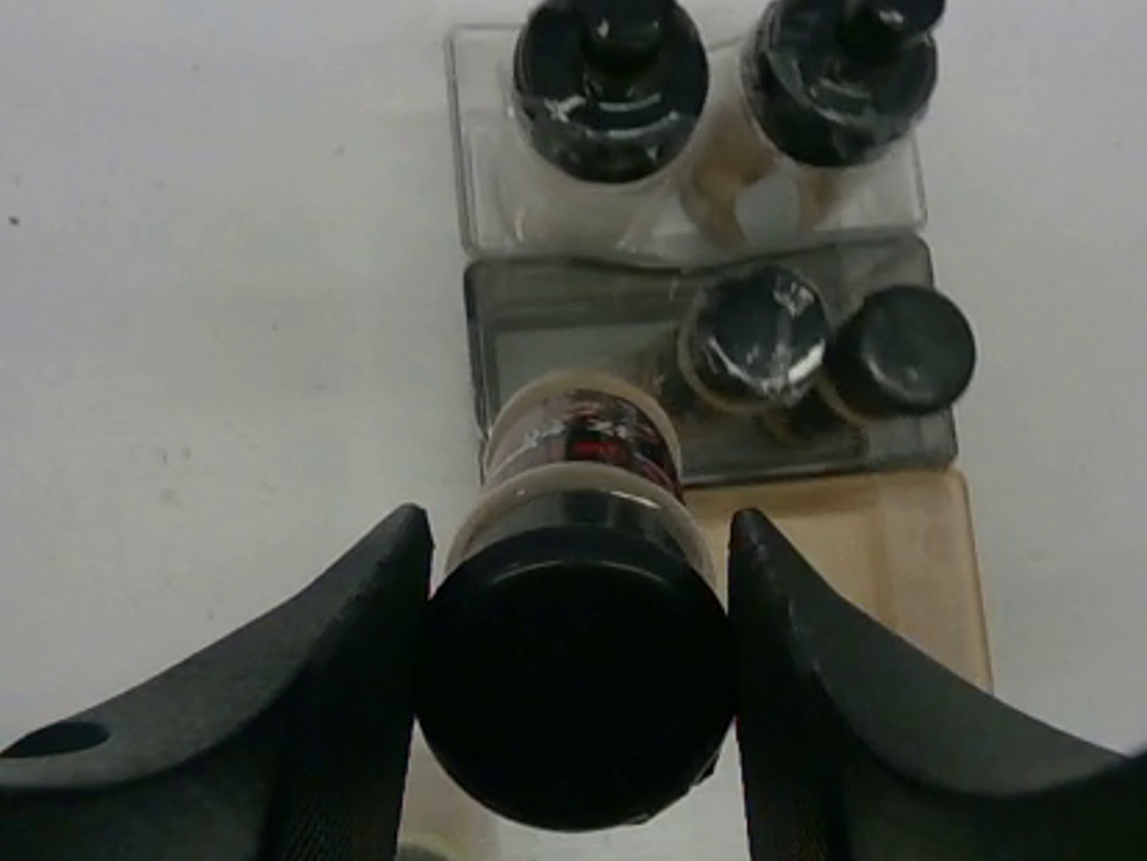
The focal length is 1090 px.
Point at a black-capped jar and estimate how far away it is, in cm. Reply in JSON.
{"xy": [840, 56], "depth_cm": 31.9}
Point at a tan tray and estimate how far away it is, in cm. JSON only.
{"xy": [887, 537], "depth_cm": 42.4}
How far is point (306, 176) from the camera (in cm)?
41.0
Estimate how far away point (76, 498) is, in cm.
38.2
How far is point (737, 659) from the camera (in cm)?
13.0
